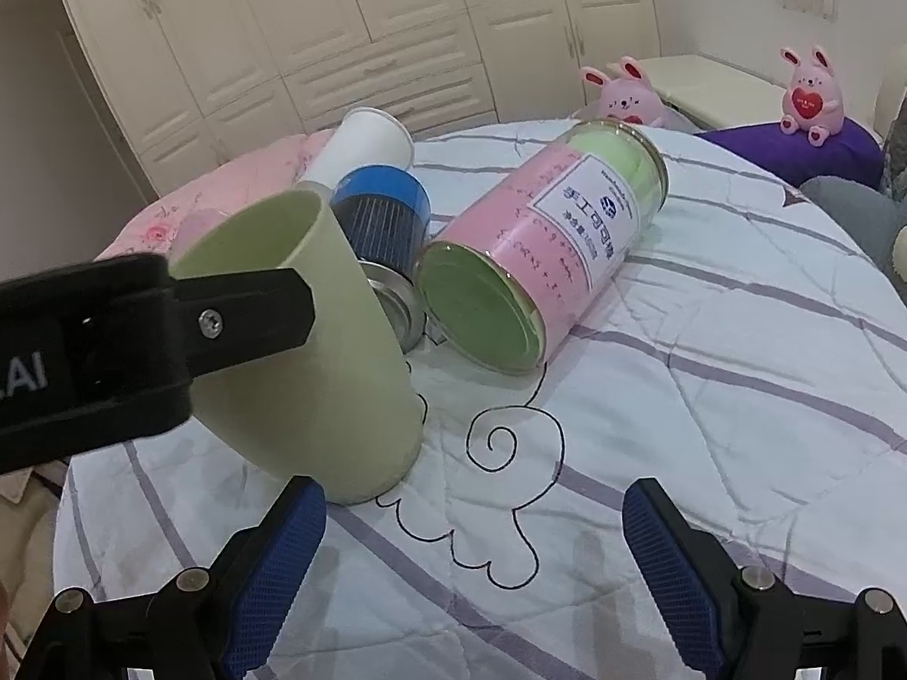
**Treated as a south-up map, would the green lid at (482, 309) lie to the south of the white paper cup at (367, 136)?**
No.

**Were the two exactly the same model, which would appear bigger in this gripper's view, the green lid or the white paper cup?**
The green lid.

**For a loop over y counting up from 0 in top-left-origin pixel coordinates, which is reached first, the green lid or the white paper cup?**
The white paper cup.

